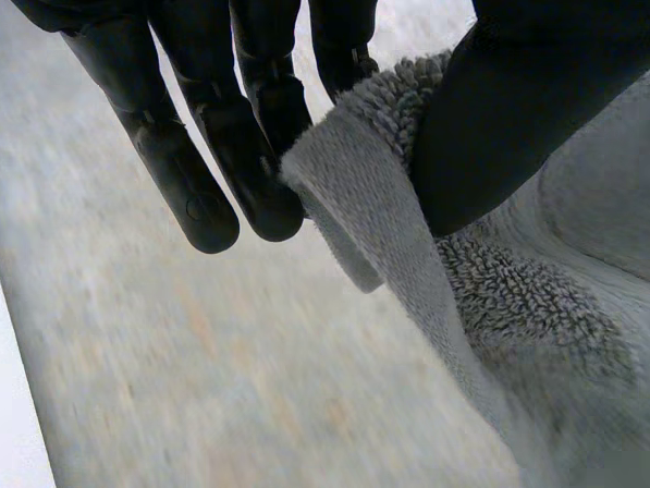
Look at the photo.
1. Compute the depth of the point at (70, 417) in camera coordinates. (in meters) Format: JSON
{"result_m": 0.49}
2. If I'm looking through this camera, how far away is the point at (429, 398)? (in meters) Format: JSON
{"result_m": 0.47}
3. What depth does the camera see the point at (109, 352) at? (in meters) Format: JSON
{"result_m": 0.51}
4. What is the depth value of the point at (119, 375)? (in meters) Format: JSON
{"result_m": 0.50}
5. At what distance from the camera does the point at (285, 467) appear? (in meters) Format: JSON
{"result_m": 0.46}
